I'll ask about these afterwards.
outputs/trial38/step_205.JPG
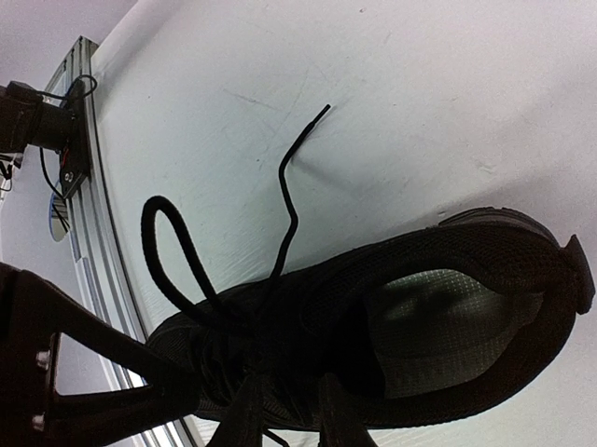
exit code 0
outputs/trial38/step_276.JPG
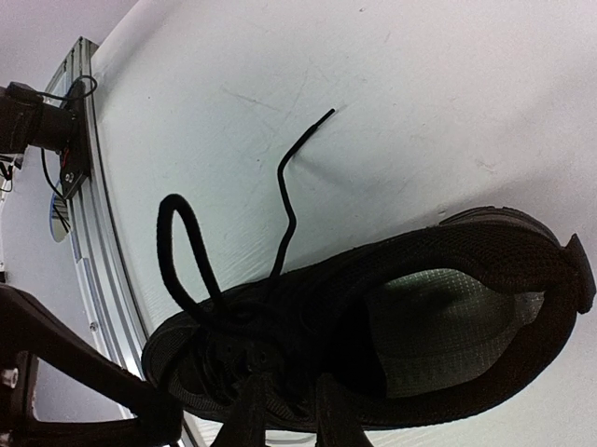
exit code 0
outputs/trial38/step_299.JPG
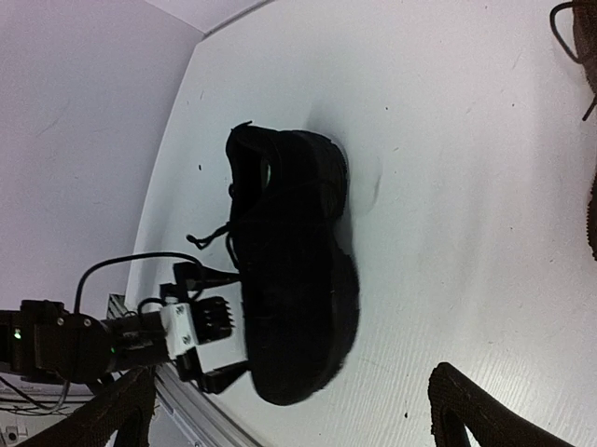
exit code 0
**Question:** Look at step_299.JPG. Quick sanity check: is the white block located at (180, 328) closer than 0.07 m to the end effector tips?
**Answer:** no

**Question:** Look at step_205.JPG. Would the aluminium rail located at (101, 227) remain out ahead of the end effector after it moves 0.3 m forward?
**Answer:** no

